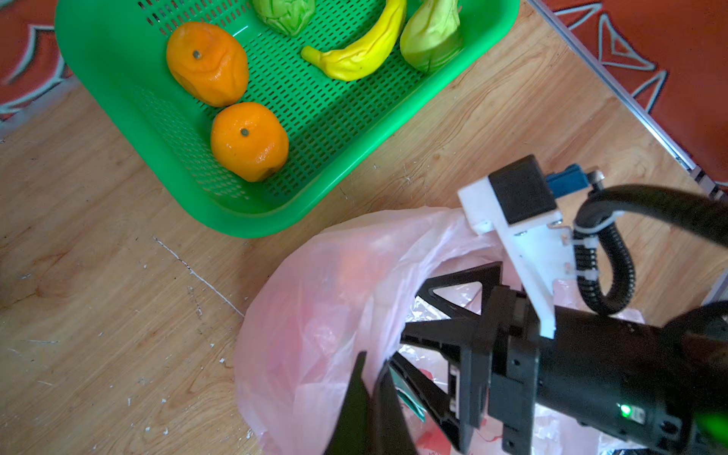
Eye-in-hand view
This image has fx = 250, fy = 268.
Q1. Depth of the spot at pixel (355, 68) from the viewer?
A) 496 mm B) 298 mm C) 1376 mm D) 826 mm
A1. B

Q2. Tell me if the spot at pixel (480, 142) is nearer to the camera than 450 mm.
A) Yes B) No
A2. A

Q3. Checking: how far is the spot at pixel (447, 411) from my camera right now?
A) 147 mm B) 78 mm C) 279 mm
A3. A

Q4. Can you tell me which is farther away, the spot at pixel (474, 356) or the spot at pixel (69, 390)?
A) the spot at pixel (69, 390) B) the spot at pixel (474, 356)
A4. A

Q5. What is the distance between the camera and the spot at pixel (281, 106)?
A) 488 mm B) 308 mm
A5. B

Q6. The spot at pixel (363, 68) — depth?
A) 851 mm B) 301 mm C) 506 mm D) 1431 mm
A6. B

